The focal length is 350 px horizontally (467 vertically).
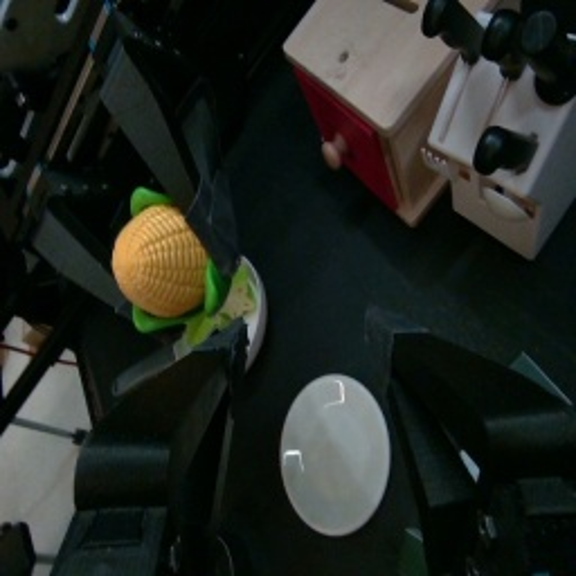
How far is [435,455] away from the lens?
0.352ft

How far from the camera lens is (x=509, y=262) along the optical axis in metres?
0.291

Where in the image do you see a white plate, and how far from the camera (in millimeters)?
[334,451], 303 millimeters

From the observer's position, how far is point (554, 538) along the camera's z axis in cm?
6.4

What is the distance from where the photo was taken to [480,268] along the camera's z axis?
0.300m

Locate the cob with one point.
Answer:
(163,257)

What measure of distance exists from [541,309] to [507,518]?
0.255 meters

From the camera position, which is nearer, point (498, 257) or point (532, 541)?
point (532, 541)

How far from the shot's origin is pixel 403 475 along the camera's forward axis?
275 millimetres

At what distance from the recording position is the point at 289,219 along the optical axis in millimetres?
417

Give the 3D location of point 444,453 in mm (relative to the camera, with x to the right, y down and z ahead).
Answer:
(47, 38, 107)

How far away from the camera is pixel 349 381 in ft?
1.032

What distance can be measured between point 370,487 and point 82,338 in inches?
18.04

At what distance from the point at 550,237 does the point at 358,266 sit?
0.159 metres

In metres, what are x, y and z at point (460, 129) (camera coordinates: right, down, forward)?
(0.109, -0.075, 0.224)

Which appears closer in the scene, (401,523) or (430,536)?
(430,536)

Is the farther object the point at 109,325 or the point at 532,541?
the point at 109,325

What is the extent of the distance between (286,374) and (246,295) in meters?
0.077

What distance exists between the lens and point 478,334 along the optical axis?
28.4 cm
